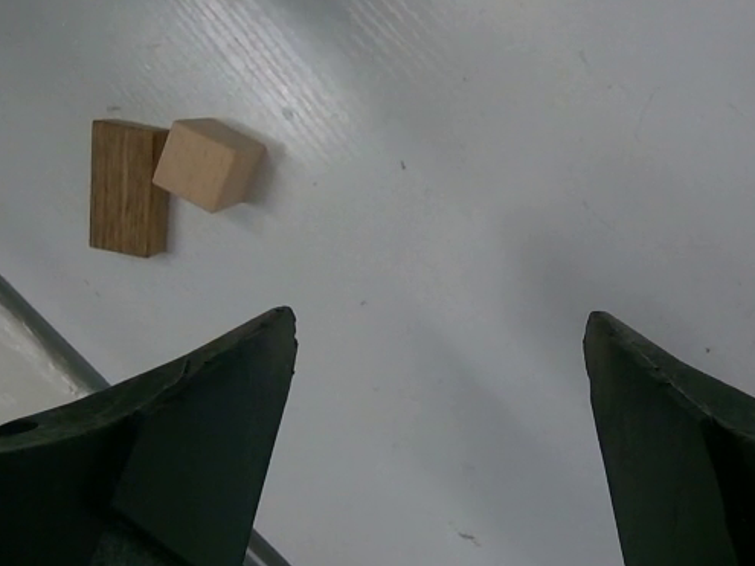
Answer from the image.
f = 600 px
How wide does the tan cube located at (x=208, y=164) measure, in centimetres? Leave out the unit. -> 3.8
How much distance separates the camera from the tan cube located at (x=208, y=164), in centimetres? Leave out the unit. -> 24.8
